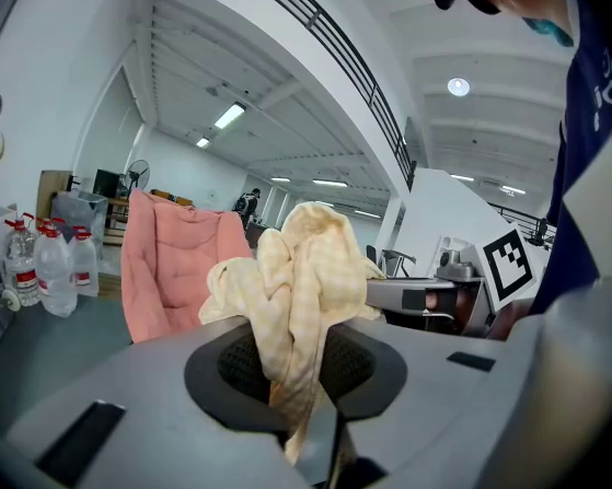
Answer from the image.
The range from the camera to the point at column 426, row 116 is 3.85 m.
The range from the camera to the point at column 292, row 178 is 5.44 m.
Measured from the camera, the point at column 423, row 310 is 0.14 m away.
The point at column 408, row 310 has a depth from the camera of 0.15 m.
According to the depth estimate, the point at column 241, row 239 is 0.96 m from the camera.
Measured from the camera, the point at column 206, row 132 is 3.71 m away.
